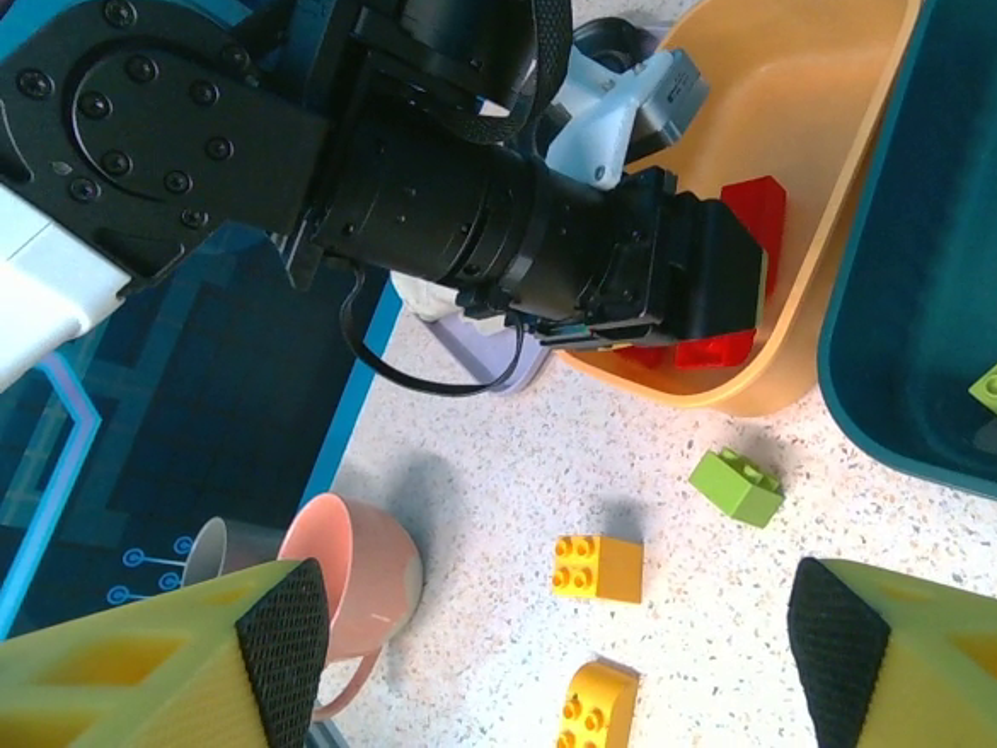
In the wrist camera image, does the orange-yellow bin at pixel (796, 48) need to be moved right or left to be at the yellow brick at pixel (600, 568)? left
Assuming the camera doesn't move, which way should the dark teal bin at pixel (967, 258) be pushed sideways so it sits in the horizontal centre of the image? left
Going by the picture alone, is the dark teal bin at pixel (967, 258) up or down from the yellow brick at pixel (600, 568)? One word. up
Hey, if I want the gripper to line up with the orange-yellow bin at pixel (796, 48), should it head down or up in the picture? up
Moving the gripper 0.31 m ahead, are its fingertips left short of the yellow brick at pixel (600, 568)? no
